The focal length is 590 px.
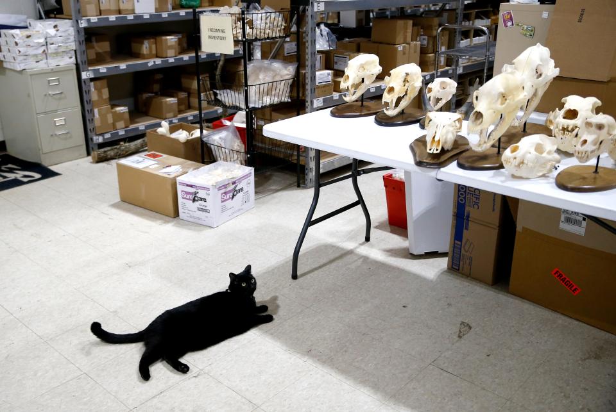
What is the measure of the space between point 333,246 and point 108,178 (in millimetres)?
2065

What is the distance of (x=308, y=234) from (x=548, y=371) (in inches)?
64.4

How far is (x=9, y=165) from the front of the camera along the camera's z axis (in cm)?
483

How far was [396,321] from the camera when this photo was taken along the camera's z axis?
270 cm

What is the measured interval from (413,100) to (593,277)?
2.81m

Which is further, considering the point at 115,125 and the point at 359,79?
the point at 115,125

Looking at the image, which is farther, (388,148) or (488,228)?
(488,228)

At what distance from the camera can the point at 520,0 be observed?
3.39 metres

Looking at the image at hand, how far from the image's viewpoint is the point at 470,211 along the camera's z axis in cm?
294

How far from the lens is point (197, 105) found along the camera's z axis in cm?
574

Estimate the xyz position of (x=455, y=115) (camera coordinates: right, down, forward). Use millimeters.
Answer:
(588, -362, 2340)

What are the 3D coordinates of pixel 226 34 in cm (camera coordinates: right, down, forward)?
(-51, -108, 369)

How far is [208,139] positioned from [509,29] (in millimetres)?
2178

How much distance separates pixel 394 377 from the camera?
7.63ft

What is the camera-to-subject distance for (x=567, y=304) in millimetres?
2703

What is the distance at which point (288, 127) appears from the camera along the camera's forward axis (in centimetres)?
278

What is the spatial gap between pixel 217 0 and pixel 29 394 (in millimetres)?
4306

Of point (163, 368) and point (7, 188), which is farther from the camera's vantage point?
point (7, 188)

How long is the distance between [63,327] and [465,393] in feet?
5.80

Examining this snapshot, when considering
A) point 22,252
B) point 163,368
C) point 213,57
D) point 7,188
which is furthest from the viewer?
point 213,57

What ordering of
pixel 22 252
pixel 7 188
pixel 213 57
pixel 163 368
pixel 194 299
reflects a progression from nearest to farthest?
pixel 163 368 → pixel 194 299 → pixel 22 252 → pixel 7 188 → pixel 213 57

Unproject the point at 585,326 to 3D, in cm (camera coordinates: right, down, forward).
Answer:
(125, 54, 264)

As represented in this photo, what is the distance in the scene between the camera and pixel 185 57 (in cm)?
538
